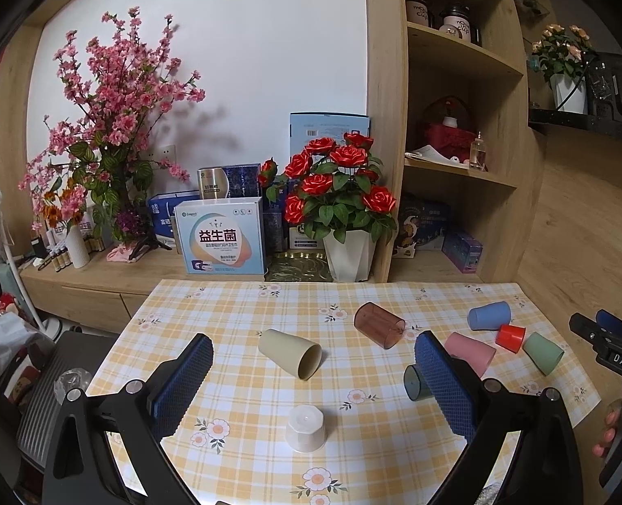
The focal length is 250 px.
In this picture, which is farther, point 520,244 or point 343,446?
point 520,244

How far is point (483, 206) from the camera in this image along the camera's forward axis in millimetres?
748

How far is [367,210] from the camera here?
54.8cm

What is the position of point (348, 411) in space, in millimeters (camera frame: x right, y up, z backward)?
(61, -261, -350)

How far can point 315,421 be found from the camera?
0.901 ft

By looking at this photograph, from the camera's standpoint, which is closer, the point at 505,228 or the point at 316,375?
the point at 316,375

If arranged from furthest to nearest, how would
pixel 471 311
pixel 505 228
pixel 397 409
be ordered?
1. pixel 505 228
2. pixel 471 311
3. pixel 397 409

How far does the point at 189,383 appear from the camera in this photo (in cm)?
8.1

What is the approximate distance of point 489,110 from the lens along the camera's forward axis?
0.614m

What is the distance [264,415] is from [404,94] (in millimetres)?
713

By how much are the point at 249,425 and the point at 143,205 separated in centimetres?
93.7

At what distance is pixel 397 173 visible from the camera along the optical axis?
0.564m

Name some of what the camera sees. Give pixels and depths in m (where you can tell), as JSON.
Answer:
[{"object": "cream cup", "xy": [290, 353], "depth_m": 0.395}, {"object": "white cup", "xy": [305, 428], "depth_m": 0.264}, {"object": "checked tablecloth", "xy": [241, 398], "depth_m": 0.365}, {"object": "brown clear cup", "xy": [379, 325]}]

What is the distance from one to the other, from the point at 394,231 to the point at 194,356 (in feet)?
1.964

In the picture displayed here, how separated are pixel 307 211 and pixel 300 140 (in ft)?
1.198

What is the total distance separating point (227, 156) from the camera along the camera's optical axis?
2.939 feet

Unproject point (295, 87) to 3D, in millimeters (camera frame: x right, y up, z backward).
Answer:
(-56, 612, -784)

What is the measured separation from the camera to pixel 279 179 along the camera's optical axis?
27.10 inches
